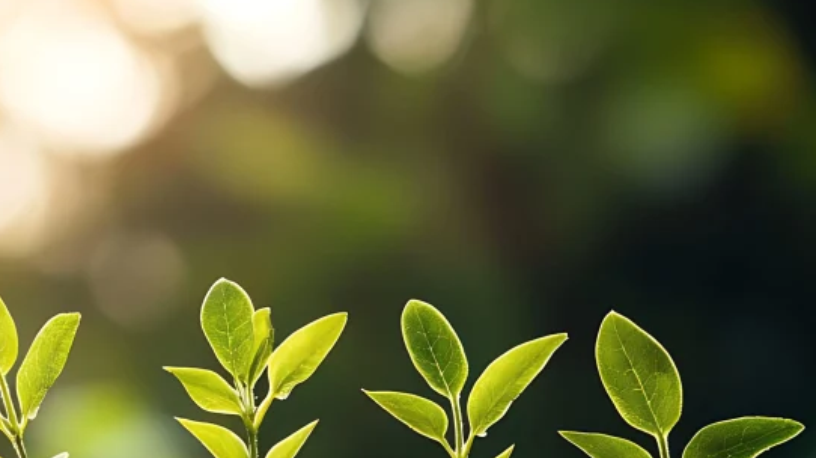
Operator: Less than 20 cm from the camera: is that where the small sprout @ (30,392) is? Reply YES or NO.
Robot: NO
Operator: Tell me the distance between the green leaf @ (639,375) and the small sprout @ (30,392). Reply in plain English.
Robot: The estimated distance from the small sprout @ (30,392) to the green leaf @ (639,375) is 15.9 cm.
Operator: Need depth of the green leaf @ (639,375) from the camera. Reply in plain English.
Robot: From the lens, the green leaf @ (639,375) is about 50.1 cm away.
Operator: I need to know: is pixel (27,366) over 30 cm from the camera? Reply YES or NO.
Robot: YES
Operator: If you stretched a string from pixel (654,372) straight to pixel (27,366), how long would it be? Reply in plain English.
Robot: The distance of pixel (654,372) from pixel (27,366) is about 16.4 cm.
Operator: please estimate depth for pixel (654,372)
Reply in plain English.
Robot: In this image, the depth of pixel (654,372) is roughly 50.0 cm.
